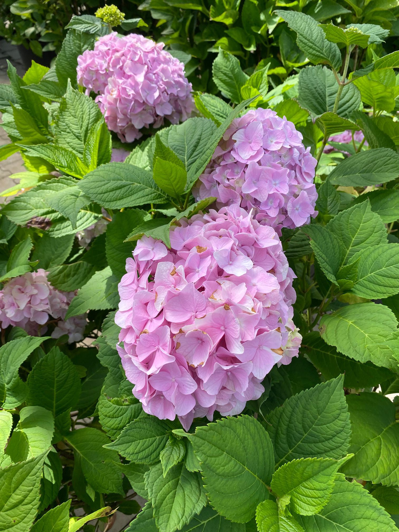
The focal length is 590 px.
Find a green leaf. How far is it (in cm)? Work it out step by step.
Position in the image: (235, 464)
Endpoints: (227, 417), (242, 522)
Apparent size = √((242 − 227)² + (522 − 417)²) = 106 px
Physical size ≈ 8.9 cm
Distance from the camera = focal length × physical size ÷ apparent size = 590 × 8.9 ÷ 106 = 49.5 cm
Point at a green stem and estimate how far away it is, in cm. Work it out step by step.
Position in the image: (342, 80)
Endpoints: (335, 112), (348, 44)
Apparent size = √((348 − 335)² + (112 − 44)²) = 69 px
Physical size ≈ 8.7 cm
Distance from the camera = focal length × physical size ÷ apparent size = 590 × 8.7 ÷ 69 = 74.4 cm
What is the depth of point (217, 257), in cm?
52.0
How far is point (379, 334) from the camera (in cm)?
56.1
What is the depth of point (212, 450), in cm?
48.4
